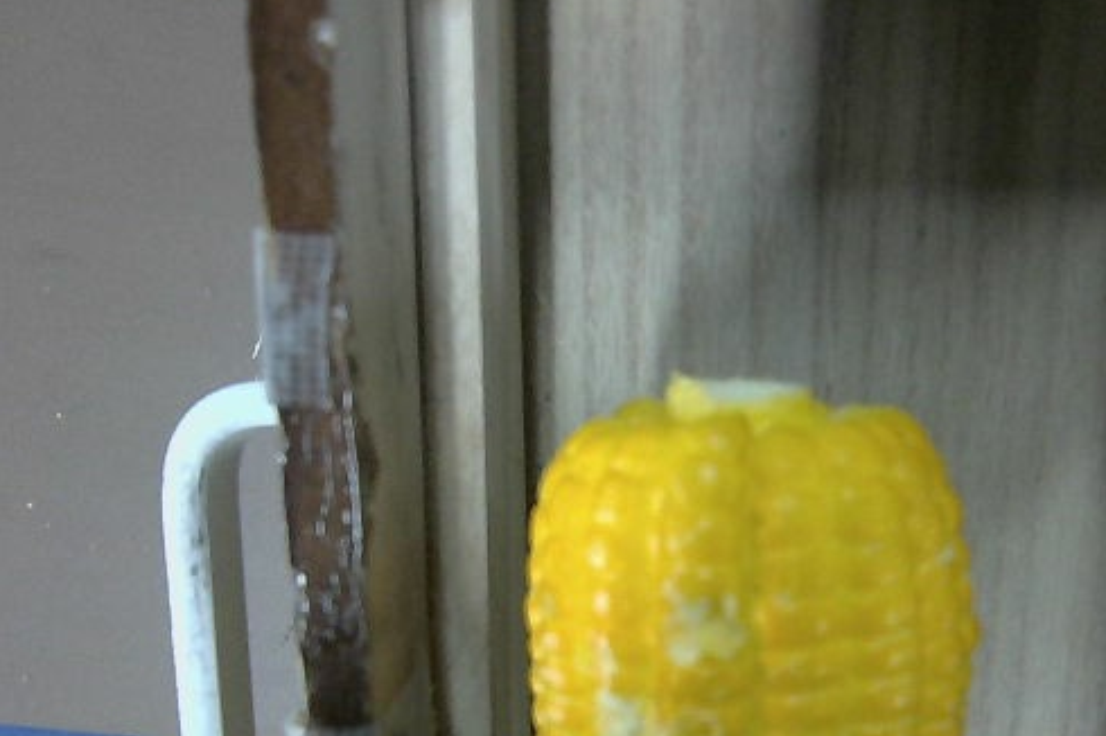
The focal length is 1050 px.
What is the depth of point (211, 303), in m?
0.310
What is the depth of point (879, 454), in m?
0.115
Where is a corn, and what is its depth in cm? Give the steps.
Location: (752, 631)
Opposite edges: (536, 702), (962, 702)
Apparent size = 962 - 536 = 426 px
True size ≈ 4.8 cm
Distance from the camera = focal length * true size / apparent size = 1050 * 4.8 / 426 = 11.8 cm
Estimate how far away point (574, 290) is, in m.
0.195
